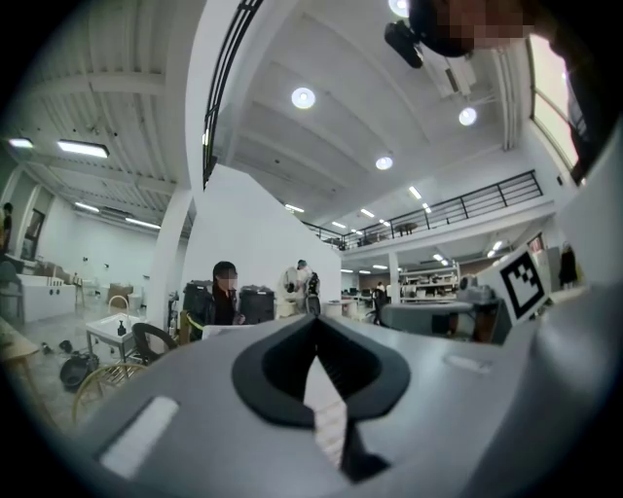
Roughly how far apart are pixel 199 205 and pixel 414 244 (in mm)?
5827

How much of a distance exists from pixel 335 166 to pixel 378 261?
5.046 metres

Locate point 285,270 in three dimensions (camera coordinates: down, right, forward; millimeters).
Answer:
(631, -617, 3335)

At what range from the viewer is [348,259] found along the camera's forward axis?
658.6cm

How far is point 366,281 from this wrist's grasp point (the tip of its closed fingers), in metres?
10.677

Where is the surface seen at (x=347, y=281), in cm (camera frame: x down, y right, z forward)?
(261.3, 239.6, 975.9)

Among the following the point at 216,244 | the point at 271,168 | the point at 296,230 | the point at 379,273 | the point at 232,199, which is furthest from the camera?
the point at 379,273

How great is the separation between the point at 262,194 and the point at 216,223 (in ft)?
4.274

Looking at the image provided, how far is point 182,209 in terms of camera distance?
162.4cm

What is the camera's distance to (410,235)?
13.911ft

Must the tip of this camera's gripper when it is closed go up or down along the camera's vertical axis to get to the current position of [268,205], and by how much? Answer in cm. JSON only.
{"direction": "up", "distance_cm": 97.9}

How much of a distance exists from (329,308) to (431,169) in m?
7.162

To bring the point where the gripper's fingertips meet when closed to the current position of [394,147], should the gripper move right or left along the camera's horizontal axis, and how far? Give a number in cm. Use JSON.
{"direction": "right", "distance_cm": 319.2}

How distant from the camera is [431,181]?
555.3 centimetres

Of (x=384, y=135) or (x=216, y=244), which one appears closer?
(x=216, y=244)

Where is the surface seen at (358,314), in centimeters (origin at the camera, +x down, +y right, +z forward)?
(185.9, 121.4, 351.2)

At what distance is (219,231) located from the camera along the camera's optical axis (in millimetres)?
2628

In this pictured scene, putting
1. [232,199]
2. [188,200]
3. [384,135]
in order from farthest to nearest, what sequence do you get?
[384,135] → [232,199] → [188,200]

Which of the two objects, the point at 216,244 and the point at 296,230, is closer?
the point at 216,244

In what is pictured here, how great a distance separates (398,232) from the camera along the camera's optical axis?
5846 millimetres

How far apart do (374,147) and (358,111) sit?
164.8 centimetres

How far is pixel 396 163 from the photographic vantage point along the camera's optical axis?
210.84 inches

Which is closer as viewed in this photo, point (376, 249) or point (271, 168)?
point (376, 249)

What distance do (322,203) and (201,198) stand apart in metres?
7.037

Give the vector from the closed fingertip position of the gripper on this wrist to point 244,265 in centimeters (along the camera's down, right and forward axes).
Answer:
(38.0, -137.8, 269.4)

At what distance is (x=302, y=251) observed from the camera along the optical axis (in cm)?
373.1

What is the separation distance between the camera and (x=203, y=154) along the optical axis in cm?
213.3
